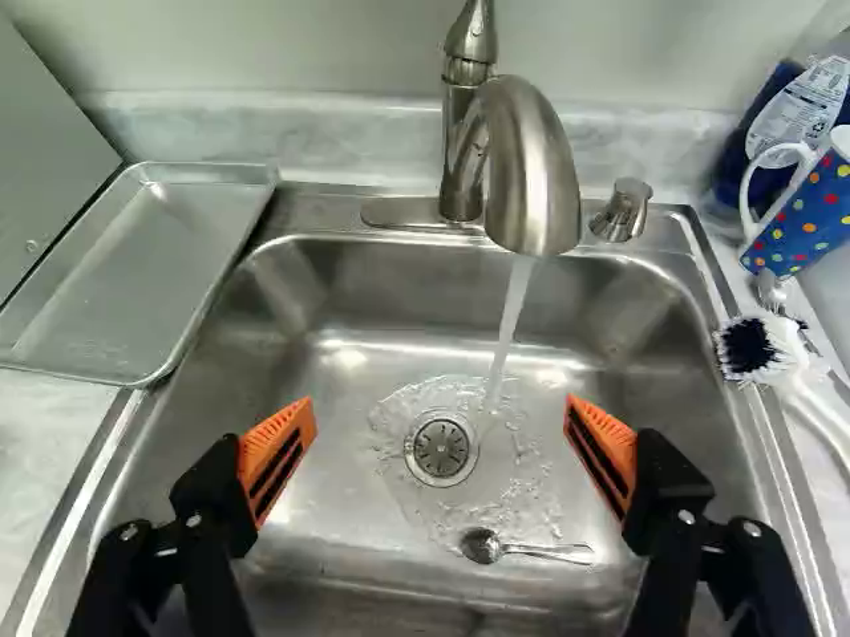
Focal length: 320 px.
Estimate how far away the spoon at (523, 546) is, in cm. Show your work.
Real size ≈ 16.8 cm
Edge pixels: (461, 546), (590, 546)
Size in pixels = 590 − 461 = 129 px
Distance = focal length × real size ÷ size in pixels = 320 × 16.8 ÷ 129 = 41.7 cm
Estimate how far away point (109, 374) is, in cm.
30.1
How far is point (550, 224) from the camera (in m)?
0.160
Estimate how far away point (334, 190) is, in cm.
45.1
